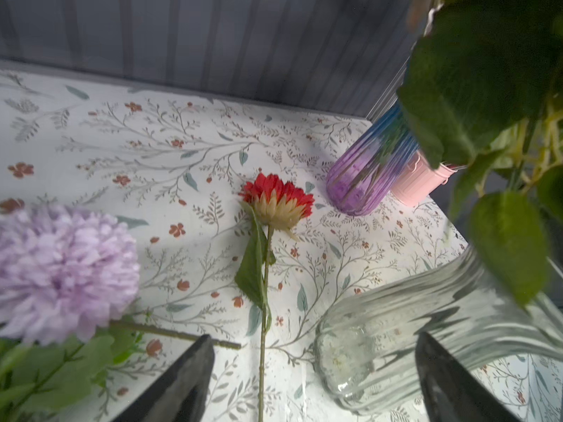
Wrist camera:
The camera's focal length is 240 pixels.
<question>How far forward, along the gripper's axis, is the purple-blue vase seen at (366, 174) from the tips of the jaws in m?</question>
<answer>0.295 m in the pointing direction.</answer>
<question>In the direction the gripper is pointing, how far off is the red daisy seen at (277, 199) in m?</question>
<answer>0.193 m in the pointing direction.</answer>
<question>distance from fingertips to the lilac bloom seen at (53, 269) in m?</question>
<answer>0.110 m away.</answer>
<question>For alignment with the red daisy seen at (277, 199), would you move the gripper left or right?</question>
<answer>It's left for the red daisy seen at (277, 199).</answer>
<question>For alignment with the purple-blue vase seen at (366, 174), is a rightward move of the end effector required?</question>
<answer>yep</answer>
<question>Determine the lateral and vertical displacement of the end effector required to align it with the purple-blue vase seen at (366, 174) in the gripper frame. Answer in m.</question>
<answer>Shift 0.088 m right and 0.032 m down.</answer>
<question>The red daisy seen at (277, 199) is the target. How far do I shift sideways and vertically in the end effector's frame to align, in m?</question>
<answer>You'd move 0.040 m left and 0.025 m down.</answer>
